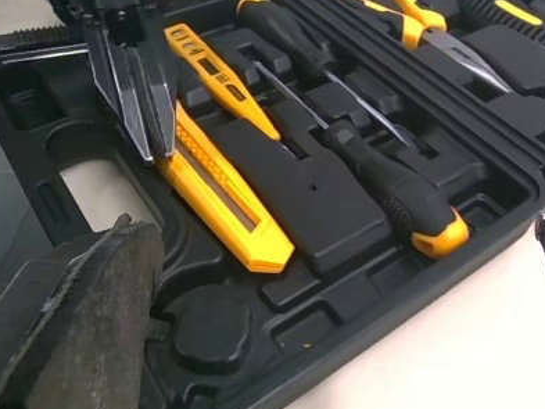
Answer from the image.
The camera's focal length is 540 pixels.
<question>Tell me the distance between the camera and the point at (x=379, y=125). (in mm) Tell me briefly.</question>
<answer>Roughly 268 mm.</answer>
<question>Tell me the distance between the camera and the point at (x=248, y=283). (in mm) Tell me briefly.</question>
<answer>Roughly 216 mm.</answer>
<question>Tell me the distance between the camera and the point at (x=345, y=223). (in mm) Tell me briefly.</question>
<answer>Roughly 226 mm.</answer>
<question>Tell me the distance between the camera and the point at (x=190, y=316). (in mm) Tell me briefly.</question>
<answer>Roughly 200 mm.</answer>
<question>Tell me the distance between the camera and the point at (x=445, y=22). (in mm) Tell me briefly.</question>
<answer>Roughly 334 mm.</answer>
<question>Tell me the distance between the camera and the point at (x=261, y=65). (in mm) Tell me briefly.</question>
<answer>Roughly 299 mm.</answer>
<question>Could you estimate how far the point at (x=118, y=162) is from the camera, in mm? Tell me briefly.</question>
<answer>Estimated at 257 mm.</answer>
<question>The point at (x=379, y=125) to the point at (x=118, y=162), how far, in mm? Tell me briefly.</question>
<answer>Somewhere around 126 mm.</answer>
